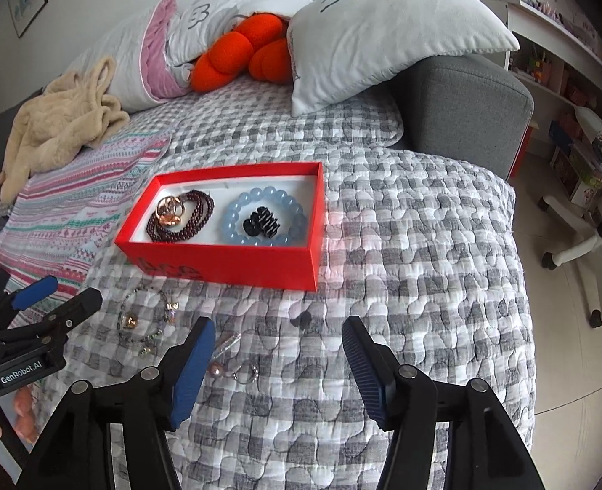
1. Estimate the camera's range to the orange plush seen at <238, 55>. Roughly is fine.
54 cm
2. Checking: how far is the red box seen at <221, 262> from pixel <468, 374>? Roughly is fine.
21 cm
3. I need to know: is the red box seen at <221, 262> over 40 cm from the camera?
no
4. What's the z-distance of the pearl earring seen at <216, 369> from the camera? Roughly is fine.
17 cm
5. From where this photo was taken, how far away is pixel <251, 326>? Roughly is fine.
19 cm
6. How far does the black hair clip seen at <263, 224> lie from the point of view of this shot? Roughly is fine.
19 cm
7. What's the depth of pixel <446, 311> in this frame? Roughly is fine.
18 cm
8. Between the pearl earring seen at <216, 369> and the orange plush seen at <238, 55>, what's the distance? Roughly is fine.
71 cm
